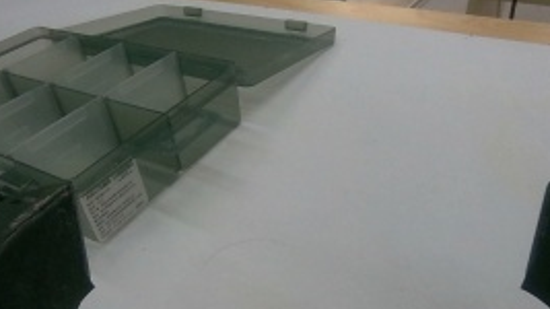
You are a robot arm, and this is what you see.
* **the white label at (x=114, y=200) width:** 3.4 centimetres
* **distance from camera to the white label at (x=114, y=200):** 22.0 centimetres
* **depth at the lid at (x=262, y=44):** 39.2 centimetres
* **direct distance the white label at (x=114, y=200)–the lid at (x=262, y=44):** 23.2 centimetres
